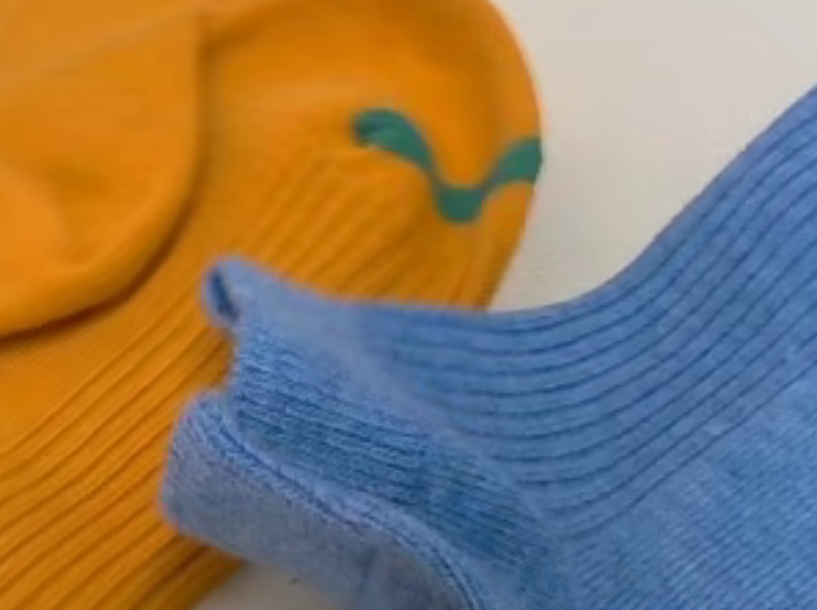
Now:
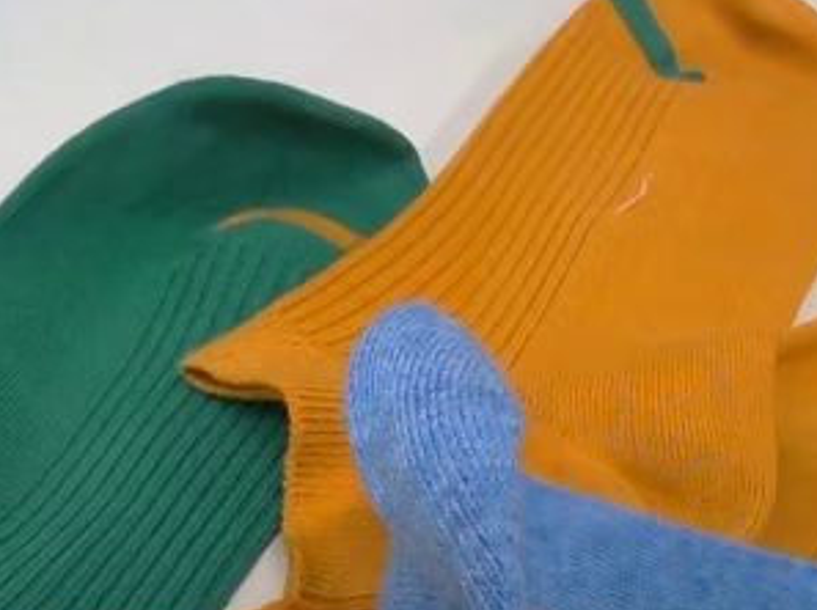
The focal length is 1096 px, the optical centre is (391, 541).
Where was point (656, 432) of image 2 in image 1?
[69, 130]
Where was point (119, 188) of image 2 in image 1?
out of view
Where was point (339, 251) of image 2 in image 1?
out of view
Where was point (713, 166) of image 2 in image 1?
out of view
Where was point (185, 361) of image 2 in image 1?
out of view
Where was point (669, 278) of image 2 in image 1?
out of view
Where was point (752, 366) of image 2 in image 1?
[178, 53]
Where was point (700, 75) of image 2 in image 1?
out of view
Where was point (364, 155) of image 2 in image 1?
out of view
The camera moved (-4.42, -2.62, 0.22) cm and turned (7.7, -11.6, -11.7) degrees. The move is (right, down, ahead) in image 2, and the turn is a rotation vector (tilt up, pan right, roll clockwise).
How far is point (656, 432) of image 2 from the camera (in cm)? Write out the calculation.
In image 1: (69, 130)
Lens distortion: small
Without the rotation = (69, 130) rotated by (-7.7, 11.6, 11.7) degrees = (375, 270)
Shift in x = 375 - 656 = -281 px
Pixels from centre = 375 - 391 = -16 px
Depth = (focal length × move right - pixels from centre × move ahead) / shift = (1096 × (-4.42) - (-16) × 0.22) / (-281) = (-4844.32 - (-3.52)) / (-281) = -4840.8 / (-281) = 17.2 cm
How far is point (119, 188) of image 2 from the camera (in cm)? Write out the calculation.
In image 1: out of view, so can't triangulate
Depth by eye ≈ 20.1 cm
